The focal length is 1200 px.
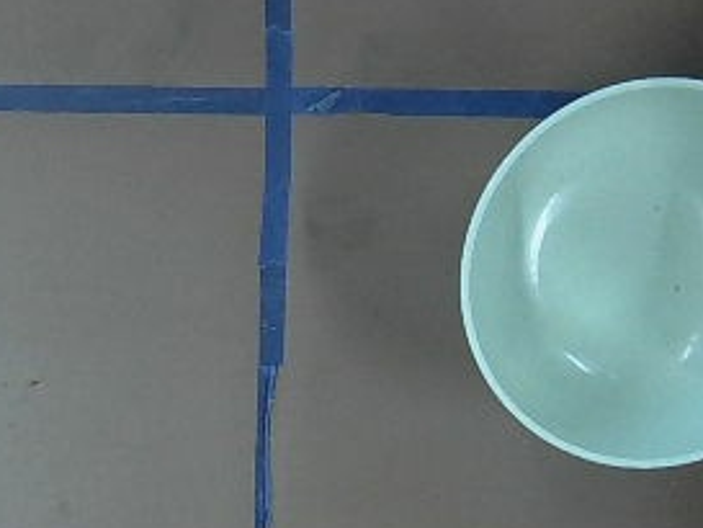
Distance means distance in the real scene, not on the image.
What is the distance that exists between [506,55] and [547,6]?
2.3 cm

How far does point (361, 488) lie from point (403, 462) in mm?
19

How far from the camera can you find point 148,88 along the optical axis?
0.45m

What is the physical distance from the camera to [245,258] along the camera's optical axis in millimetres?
463

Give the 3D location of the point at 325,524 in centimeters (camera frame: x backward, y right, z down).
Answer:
(-47.7, -1.0, 10.5)

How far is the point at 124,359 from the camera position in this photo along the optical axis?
462mm

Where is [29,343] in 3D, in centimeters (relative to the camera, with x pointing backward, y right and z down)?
(-45.8, -12.5, 3.1)

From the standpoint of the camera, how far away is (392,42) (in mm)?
460

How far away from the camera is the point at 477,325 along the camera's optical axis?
424 mm

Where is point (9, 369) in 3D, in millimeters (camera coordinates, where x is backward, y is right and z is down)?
(-458, -134, 41)

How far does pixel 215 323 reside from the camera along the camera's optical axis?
1.523 ft

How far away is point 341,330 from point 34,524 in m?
0.14

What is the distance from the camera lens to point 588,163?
462 mm

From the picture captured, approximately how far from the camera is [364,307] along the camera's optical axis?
469 millimetres

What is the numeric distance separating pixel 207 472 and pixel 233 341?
0.178ft

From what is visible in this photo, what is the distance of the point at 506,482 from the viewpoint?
18.99 inches

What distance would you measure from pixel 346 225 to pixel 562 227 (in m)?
0.08

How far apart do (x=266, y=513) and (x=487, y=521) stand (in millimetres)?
90
